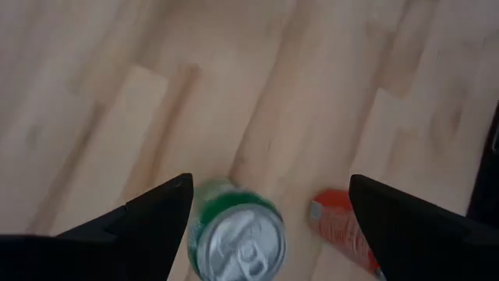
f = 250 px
- Where does the red can sit laterally compared with the fingertips?
- right: 7 centimeters
- Up-down offset from the TCP line to the red can, per the wrist camera?
- down: 10 centimeters
